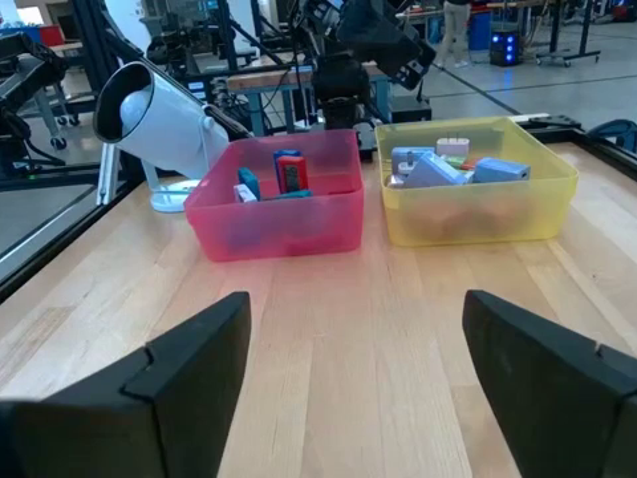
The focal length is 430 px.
Could you work out the distance between the spot at (182,252) and the spot at (376,397)?
(A) 0.048 metres (B) 0.089 metres (C) 0.163 metres (D) 0.299 metres
Answer:
D
What depth does the camera see the spot at (396,152) at?
(A) 0.407 metres (B) 0.571 metres
Answer:
B
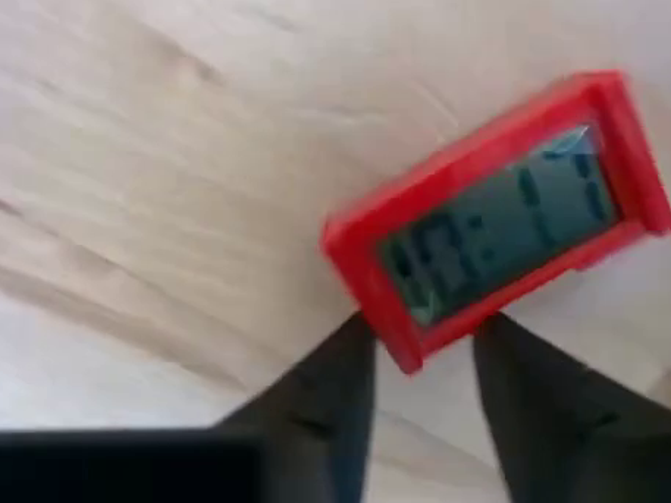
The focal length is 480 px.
Could you work out the distance between the spot at (661,384) and the spot at (5,301)?
(A) 0.073 metres (B) 0.155 metres (C) 0.017 metres (D) 0.035 metres
Answer:
B
What depth does the camera see the spot at (37,351) at?
(A) 0.114 metres (B) 0.249 metres (C) 0.544 metres
Answer:
A
